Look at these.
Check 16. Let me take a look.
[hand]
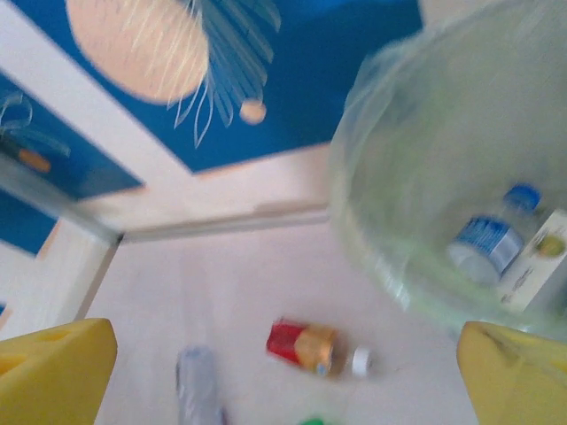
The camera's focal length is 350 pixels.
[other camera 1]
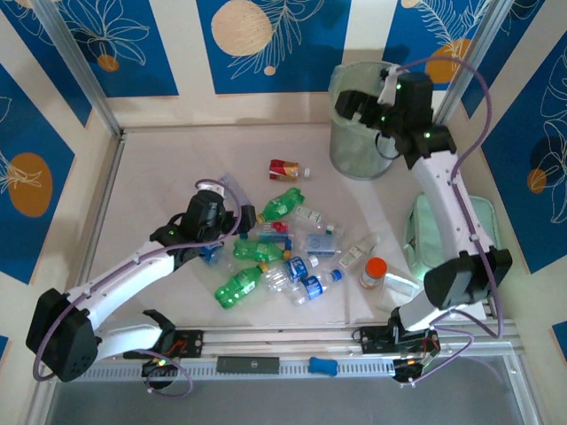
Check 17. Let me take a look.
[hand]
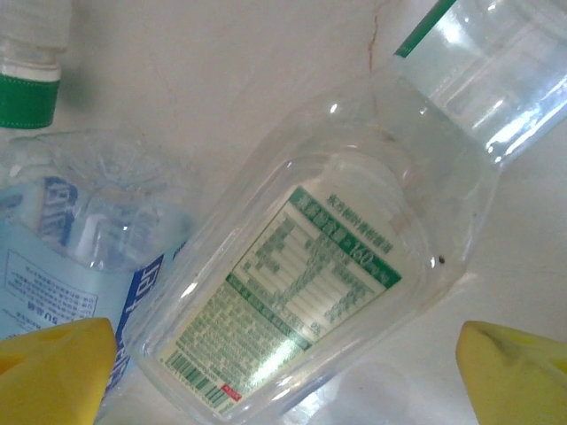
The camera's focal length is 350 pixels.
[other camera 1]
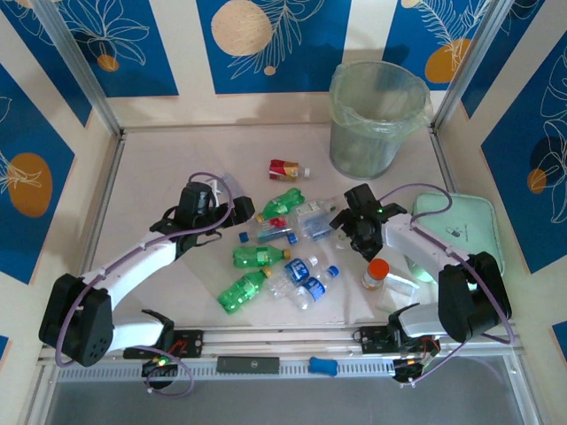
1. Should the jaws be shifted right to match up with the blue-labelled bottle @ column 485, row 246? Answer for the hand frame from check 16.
yes
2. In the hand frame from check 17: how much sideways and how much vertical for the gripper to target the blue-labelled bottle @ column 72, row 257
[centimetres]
6.7 to the left; 1.2 up
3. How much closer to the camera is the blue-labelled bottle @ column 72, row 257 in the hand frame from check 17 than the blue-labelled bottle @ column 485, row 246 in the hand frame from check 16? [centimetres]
23.4
